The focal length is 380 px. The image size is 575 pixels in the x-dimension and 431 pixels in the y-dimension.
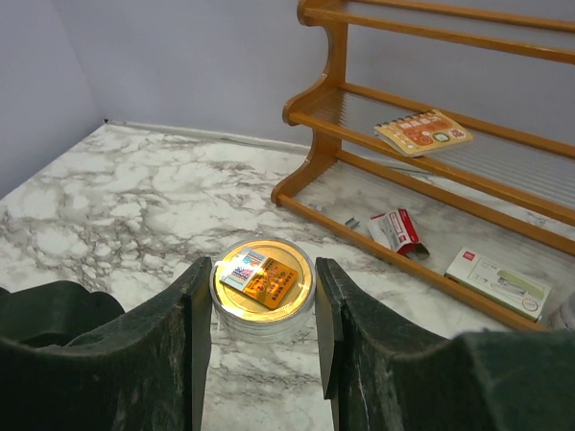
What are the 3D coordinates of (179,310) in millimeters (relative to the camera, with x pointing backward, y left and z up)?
(-92, 27, -23)

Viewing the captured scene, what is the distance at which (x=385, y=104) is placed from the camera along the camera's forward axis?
0.585 meters

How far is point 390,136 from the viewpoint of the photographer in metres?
0.483

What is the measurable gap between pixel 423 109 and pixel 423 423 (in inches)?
22.19

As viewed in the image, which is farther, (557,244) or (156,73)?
(156,73)

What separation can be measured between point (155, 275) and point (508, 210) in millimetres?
562

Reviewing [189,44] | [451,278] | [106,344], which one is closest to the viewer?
[106,344]

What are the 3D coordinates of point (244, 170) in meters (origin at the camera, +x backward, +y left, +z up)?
(-0.734, 0.084, 0.087)

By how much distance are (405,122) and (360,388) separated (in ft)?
1.594

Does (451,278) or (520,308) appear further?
(451,278)

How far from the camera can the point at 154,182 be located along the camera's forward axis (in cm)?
72.0

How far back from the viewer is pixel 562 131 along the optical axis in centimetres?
58.8

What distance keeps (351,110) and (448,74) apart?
16.9 centimetres

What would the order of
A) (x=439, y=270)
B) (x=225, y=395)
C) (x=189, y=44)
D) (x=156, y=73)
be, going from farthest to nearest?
(x=156, y=73) → (x=189, y=44) → (x=439, y=270) → (x=225, y=395)

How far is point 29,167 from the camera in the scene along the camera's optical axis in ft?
2.607

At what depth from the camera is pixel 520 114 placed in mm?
593

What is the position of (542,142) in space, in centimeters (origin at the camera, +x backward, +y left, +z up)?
(-47.9, -32.4, 9.2)

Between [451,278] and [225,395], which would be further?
[451,278]

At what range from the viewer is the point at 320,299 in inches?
5.21

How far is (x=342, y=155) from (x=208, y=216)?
27.5cm

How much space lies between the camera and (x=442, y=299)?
49.6 cm

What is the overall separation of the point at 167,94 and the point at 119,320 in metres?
0.837

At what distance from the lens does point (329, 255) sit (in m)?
0.561
